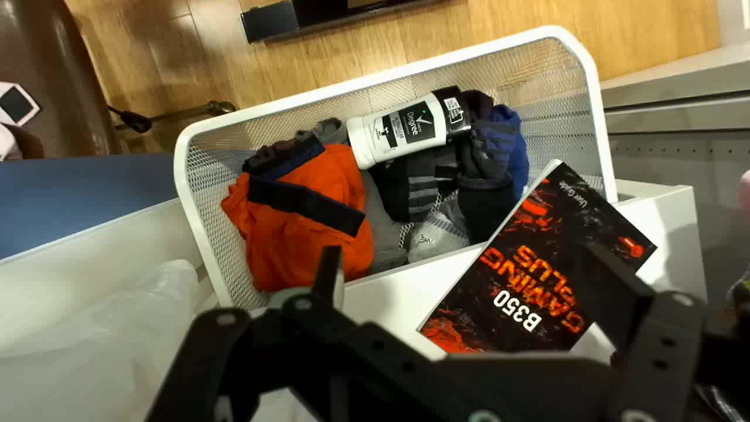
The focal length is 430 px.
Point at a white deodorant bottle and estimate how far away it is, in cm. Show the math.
Position in the image: (415, 126)
Endpoints: (351, 147), (467, 108)
Size in the image = sqrt((467 - 351)**2 + (147 - 108)**2) = 122 px
Physical size ~ 14.5 cm
Depth = focal length * physical size / size in the image = 430 * 14.5 / 122 = 51.1 cm
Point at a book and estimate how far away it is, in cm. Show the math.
Position in the image: (508, 309)
Endpoints: (486, 243), (590, 325)
Size in the image = sqrt((590 - 486)**2 + (325 - 243)**2) = 132 px
Physical size ~ 13.4 cm
Depth = focal length * physical size / size in the image = 430 * 13.4 / 132 = 43.7 cm
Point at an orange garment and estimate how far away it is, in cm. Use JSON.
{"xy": [287, 238], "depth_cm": 48.1}
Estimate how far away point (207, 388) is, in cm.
8.6
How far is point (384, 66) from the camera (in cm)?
128.3
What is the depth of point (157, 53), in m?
1.24
